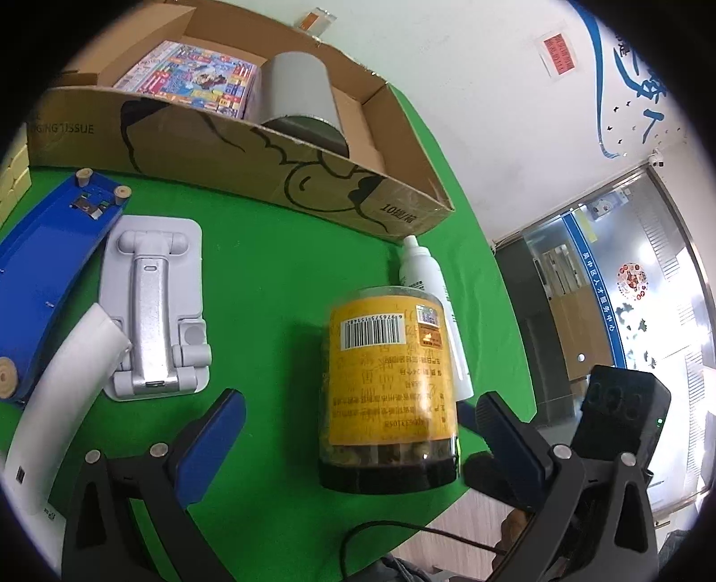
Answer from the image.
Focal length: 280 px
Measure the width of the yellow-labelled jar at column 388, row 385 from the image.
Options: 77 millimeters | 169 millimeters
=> 77 millimeters
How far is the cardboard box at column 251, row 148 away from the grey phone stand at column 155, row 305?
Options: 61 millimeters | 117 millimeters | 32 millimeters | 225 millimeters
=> 117 millimeters
